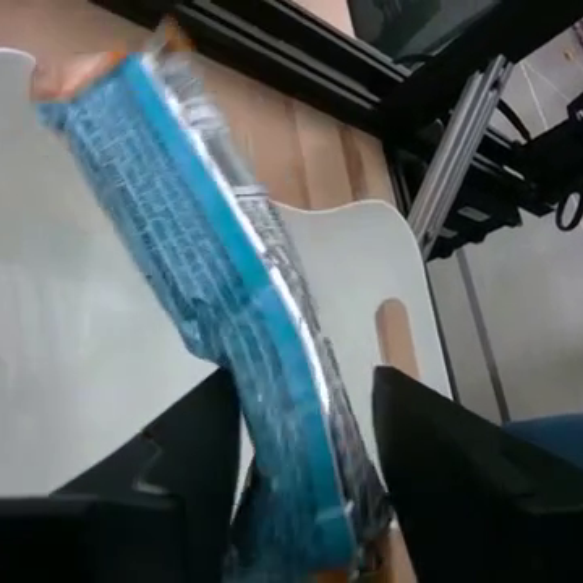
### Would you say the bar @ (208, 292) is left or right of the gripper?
Left, that's it.

